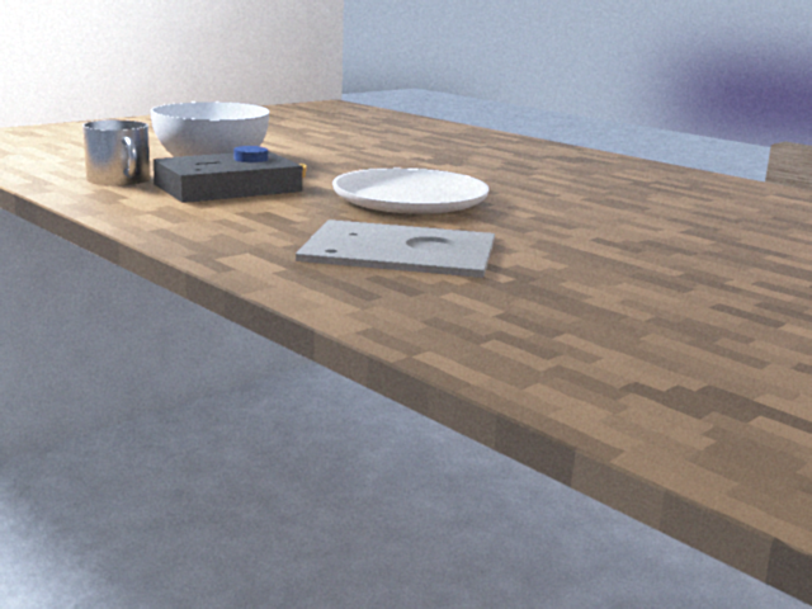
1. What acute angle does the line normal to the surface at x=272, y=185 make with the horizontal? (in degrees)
0
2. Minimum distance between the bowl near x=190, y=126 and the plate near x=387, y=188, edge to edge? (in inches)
6.4
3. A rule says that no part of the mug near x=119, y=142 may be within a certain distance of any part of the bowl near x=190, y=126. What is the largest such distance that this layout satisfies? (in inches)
1.4
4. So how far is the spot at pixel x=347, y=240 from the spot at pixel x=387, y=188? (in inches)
10.8
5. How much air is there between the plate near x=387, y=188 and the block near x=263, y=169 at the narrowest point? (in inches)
1.7
